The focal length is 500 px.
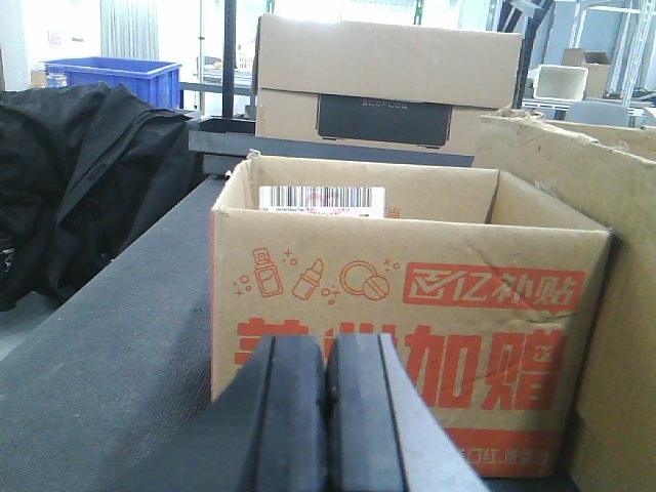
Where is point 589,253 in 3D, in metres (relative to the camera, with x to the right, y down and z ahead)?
(0.138, 0.015, 0.257)

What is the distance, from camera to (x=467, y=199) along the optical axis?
40.7 centimetres

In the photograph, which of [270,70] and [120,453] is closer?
[120,453]

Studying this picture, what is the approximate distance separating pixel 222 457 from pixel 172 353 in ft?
1.14

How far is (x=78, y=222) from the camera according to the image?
3.382ft

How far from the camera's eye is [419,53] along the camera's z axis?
2.828ft

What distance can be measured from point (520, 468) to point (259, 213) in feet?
0.70

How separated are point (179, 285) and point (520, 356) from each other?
338mm

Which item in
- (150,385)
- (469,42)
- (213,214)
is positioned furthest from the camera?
(469,42)

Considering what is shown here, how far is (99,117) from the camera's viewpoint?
40.00 inches

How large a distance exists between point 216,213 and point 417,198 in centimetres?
20.5

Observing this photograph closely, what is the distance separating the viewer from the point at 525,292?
262mm

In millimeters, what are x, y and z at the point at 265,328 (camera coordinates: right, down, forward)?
(-26, 56, 270)

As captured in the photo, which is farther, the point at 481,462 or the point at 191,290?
the point at 191,290

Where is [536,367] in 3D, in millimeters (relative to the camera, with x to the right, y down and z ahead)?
(119, 78, 276)

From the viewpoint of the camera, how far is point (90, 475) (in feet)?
0.91

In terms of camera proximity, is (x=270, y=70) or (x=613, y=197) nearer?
(x=613, y=197)

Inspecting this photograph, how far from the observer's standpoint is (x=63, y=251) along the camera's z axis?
40.86 inches

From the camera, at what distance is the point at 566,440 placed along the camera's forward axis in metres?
0.30

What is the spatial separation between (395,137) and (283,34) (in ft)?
0.85

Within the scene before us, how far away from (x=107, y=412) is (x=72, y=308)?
156 millimetres

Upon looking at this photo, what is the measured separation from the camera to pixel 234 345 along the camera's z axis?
0.891 feet

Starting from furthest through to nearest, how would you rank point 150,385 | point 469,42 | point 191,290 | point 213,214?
point 469,42, point 191,290, point 150,385, point 213,214
